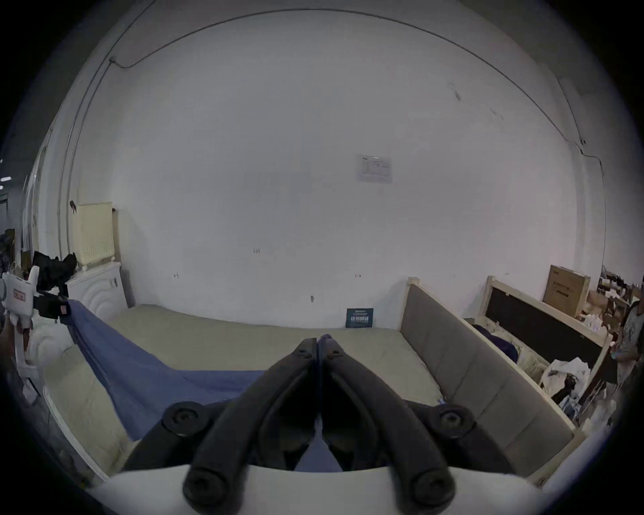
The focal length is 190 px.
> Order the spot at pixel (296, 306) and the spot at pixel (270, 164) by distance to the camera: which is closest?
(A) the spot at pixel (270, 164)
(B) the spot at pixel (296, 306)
A
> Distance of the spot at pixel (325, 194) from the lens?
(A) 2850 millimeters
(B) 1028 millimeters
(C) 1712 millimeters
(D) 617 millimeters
B
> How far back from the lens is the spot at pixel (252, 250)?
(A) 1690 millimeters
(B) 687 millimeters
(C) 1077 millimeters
C
